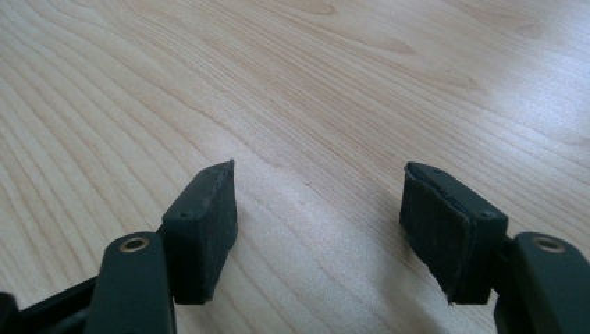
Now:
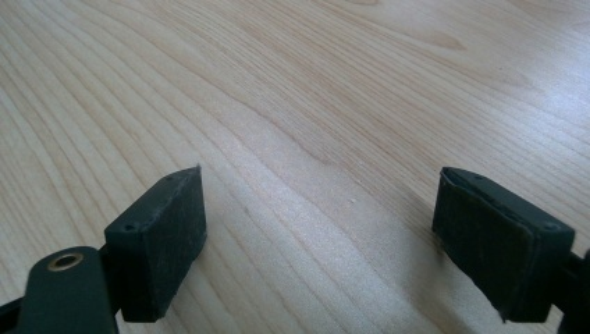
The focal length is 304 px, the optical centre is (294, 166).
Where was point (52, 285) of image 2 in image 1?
on the gripper
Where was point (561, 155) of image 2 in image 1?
[502, 150]
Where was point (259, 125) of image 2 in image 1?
[215, 133]
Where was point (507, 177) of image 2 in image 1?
[450, 173]
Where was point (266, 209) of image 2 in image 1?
hidden
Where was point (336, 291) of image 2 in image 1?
[282, 289]
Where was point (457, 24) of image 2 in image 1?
[408, 30]
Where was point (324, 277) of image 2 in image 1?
[272, 276]
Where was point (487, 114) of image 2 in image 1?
[434, 114]
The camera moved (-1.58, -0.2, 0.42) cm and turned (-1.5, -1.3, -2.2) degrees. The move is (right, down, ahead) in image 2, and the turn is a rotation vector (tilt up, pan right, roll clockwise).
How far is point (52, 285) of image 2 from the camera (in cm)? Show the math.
Same point in image 1: it moves with the camera, so can't triangulate
Depth ≈ 5.2 cm
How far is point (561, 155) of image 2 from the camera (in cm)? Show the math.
Same point in image 1: (502, 150)
Lens distortion: small
Without the rotation = (502, 150) rotated by (1.5, 1.3, 2.2) degrees = (513, 150)
Disparity in x = 513 - 561 = -48 px
Pixels from centre = 513 - 294 = 219 px
Depth = (focal length * move right - pixels from centre * move ahead) / disparity = (304 * (-1.58) - 219 * 0.42) / (-48) = (-480.32 - 91.98) / (-48) = -572.3 / (-48) = 11.9 cm
